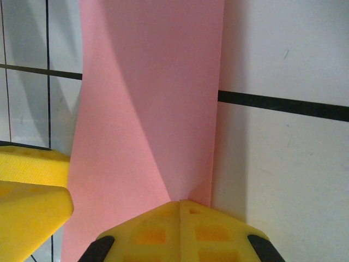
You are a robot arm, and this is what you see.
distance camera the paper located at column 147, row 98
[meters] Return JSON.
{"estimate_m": 0.099}
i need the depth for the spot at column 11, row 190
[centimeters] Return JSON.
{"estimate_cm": 9.4}
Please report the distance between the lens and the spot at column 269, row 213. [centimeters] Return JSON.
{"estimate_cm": 7.2}
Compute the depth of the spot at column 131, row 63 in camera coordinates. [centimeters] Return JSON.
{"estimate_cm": 10.3}
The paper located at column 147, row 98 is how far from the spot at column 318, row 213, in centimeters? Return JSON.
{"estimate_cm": 7.7}
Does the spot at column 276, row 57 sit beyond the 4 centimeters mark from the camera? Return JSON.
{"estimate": true}
